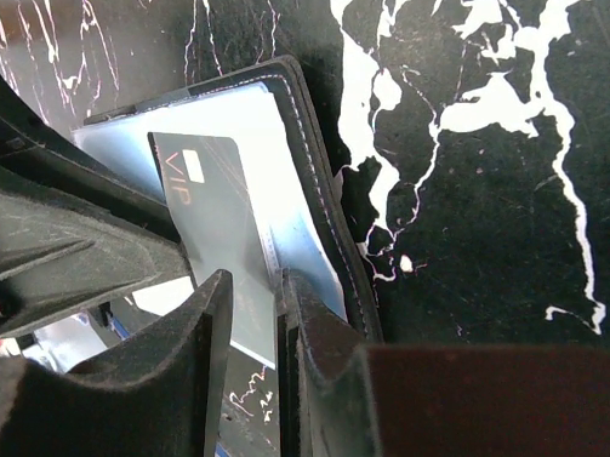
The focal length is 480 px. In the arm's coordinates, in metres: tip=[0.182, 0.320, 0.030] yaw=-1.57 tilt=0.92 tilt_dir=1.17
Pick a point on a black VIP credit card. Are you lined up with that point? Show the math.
Black VIP credit card: at (203, 177)
Spot straight below the gripper: (264, 271)
Offset right in the image: about -0.028 m
Offset up in the image: about 0.023 m
Image right, in the arm's axes = (cos(yaw), sin(yaw)) = (cos(-1.57), sin(-1.57)) = (0.001, -1.000)
Image up, in the arm's axes = (-sin(yaw), cos(yaw)) = (1.000, 0.001)
Move = offset right * image right + offset up * image up = -0.028 * (0.001, -1.000) + 0.023 * (1.000, 0.001) = (0.023, 0.028) m
New position = tip + move = (0.182, 0.320) + (0.023, 0.028) = (0.205, 0.348) m
Length of the move = sqrt(0.023^2 + 0.028^2) = 0.036 m
Lined up (within 0.02 m)? 0.036 >= 0.02, so no
